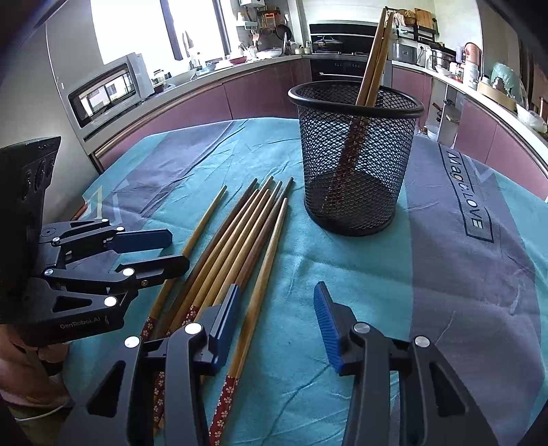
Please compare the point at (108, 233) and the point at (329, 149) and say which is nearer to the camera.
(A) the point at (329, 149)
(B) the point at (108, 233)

(A) the point at (329, 149)

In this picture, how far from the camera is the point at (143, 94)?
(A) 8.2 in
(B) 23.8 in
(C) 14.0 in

(B) 23.8 in

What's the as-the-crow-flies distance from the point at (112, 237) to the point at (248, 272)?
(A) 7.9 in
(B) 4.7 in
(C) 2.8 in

(B) 4.7 in

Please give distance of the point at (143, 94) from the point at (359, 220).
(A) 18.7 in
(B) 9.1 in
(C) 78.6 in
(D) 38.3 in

(D) 38.3 in

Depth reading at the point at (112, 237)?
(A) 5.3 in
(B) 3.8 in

(A) 5.3 in

